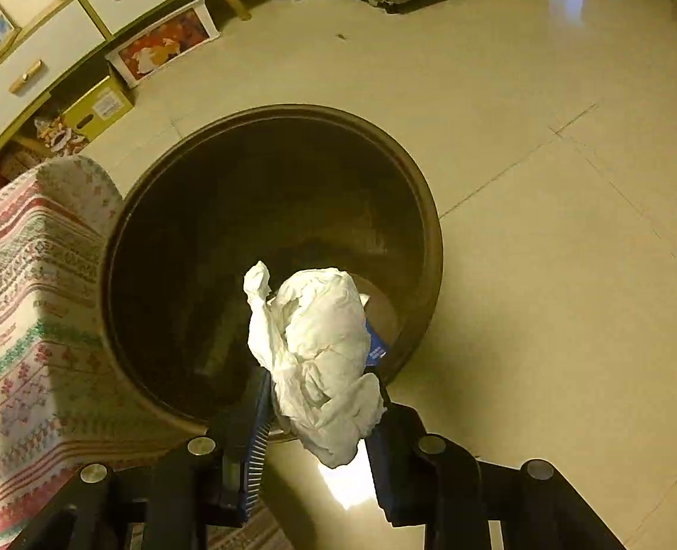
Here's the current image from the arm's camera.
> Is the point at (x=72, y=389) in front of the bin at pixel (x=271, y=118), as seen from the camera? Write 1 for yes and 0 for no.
1
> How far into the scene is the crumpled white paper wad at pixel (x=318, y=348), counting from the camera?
10.9 cm.
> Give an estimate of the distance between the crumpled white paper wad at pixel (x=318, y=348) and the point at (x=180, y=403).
16.6 cm.
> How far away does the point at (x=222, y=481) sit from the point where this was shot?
6.8 cm.
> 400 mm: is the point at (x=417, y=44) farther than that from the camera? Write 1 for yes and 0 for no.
1
